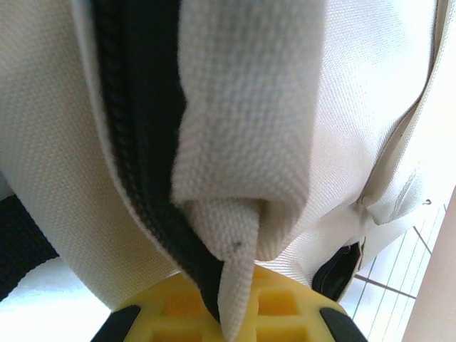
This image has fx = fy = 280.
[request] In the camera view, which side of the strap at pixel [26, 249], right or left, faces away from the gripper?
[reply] left
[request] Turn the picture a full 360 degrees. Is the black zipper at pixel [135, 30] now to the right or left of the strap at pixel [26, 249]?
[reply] right
